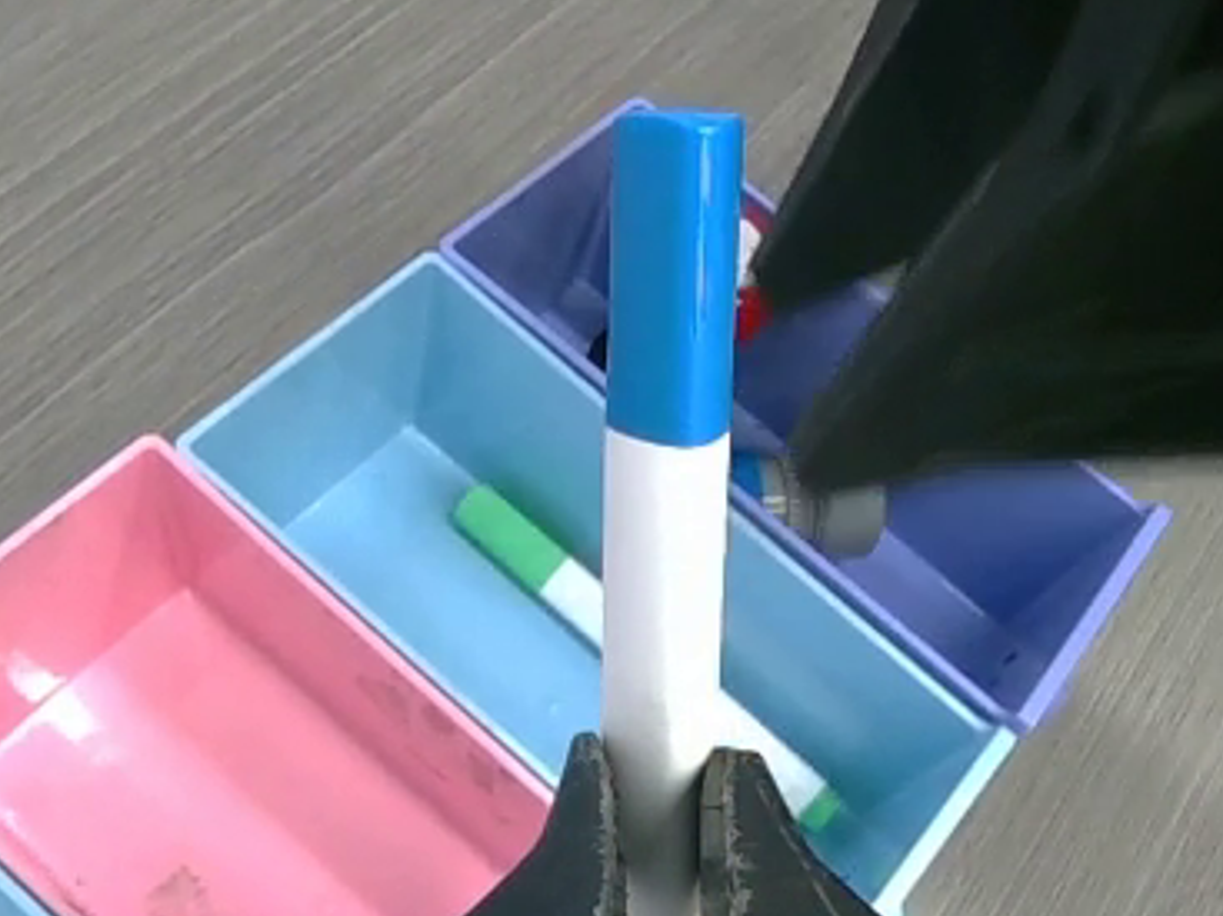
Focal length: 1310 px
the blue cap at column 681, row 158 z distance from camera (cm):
11.6
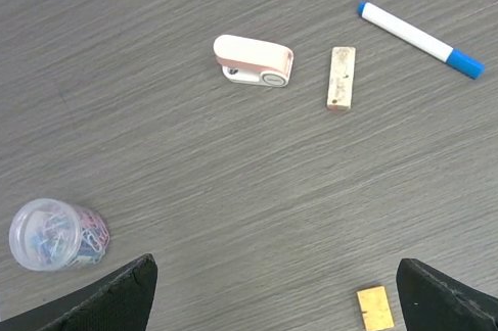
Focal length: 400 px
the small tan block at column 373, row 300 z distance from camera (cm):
31.1
